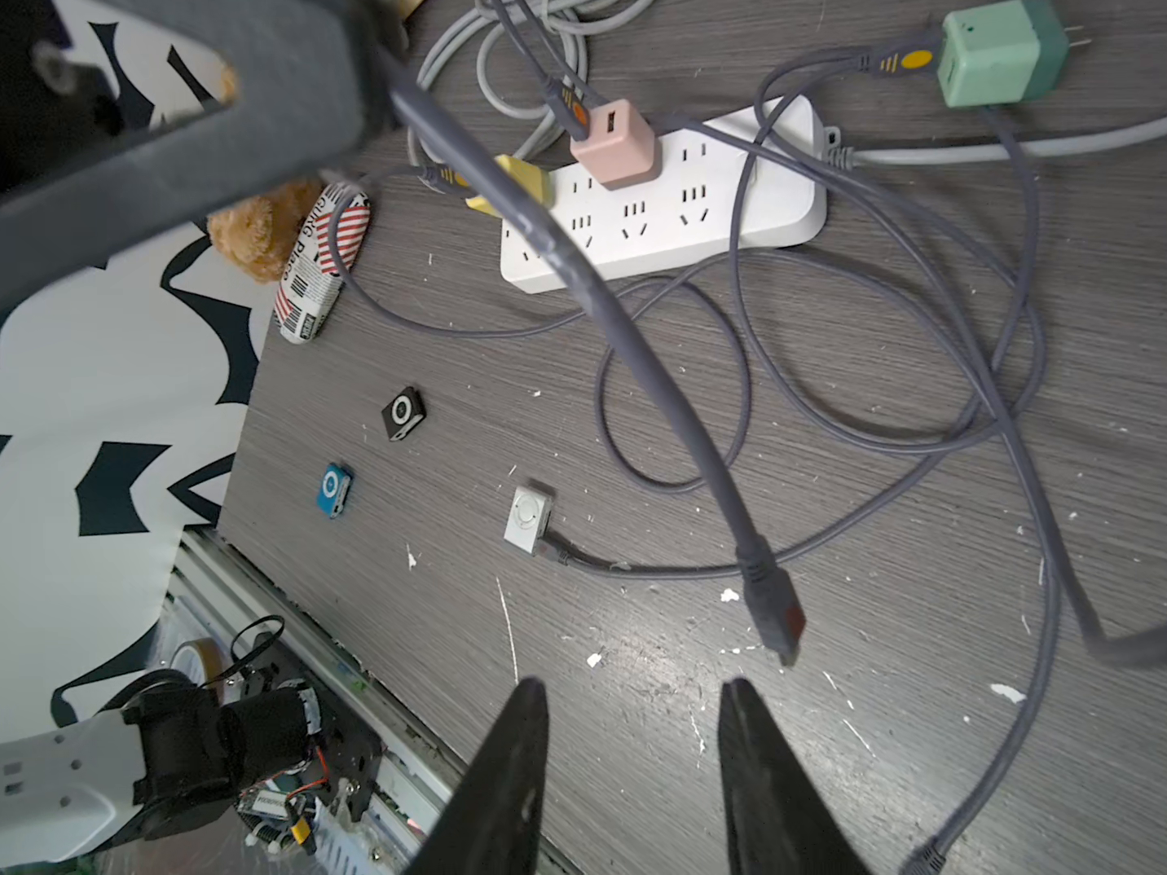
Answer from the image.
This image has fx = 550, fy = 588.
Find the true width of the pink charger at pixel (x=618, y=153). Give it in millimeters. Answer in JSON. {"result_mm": 43}
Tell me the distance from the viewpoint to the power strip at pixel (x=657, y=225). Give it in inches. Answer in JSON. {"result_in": 13.5}
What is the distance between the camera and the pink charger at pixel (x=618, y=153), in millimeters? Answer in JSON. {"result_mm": 322}
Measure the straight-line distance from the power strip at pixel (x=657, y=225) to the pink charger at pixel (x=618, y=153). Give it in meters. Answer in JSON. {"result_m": 0.046}
